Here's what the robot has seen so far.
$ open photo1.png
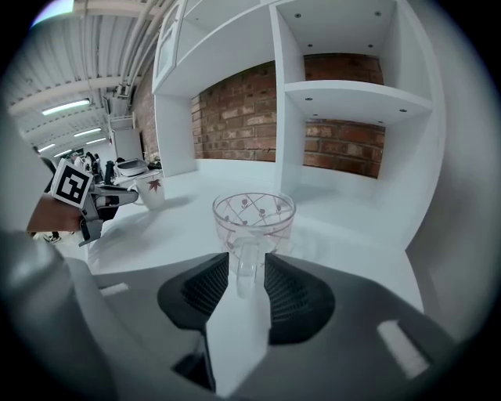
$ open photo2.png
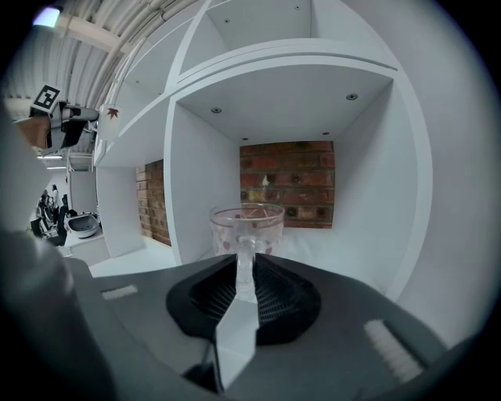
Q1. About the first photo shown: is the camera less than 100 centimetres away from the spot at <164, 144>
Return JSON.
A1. {"answer": true}

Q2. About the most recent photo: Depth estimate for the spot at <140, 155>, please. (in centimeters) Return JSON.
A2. {"answer_cm": 36.7}

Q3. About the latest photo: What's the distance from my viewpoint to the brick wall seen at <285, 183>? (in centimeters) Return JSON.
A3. {"answer_cm": 38.8}

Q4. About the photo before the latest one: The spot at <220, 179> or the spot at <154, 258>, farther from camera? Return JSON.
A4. {"answer": "spot at <220, 179>"}

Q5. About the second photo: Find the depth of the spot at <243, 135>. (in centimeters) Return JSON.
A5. {"answer_cm": 25.1}

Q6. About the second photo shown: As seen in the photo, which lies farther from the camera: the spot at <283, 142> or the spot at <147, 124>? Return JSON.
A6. {"answer": "spot at <283, 142>"}

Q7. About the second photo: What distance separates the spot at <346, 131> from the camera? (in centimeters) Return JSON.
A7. {"answer_cm": 17.9}

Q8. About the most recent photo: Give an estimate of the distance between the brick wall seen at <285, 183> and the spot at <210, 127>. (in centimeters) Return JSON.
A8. {"answer_cm": 28.8}

